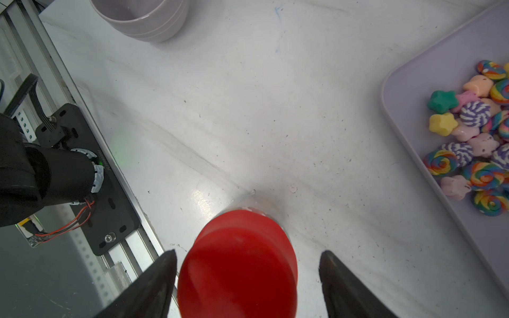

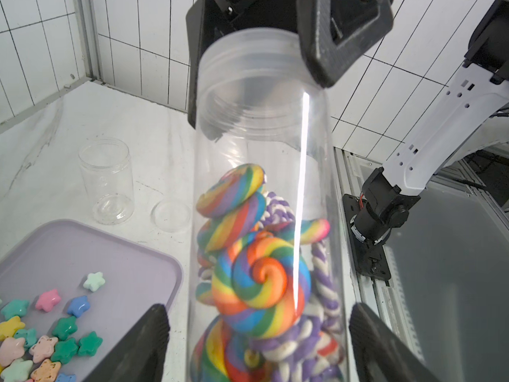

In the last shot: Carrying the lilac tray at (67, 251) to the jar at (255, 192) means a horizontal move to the right in the frame.
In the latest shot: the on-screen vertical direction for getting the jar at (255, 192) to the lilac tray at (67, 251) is down
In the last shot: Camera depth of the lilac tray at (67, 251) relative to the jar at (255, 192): farther.
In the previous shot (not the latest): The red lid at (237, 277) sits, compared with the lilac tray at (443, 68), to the left in the photo.
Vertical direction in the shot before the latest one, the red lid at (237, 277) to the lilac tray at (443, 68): up.
